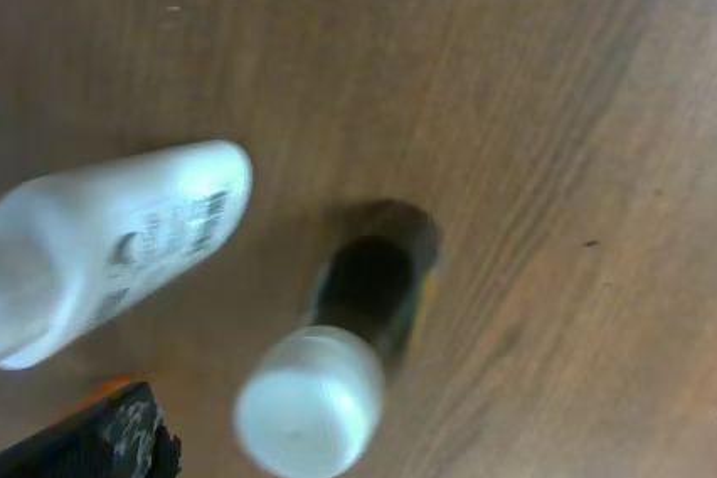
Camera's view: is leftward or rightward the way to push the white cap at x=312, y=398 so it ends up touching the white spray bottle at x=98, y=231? leftward
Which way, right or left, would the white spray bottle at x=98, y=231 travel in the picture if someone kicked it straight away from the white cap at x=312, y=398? left
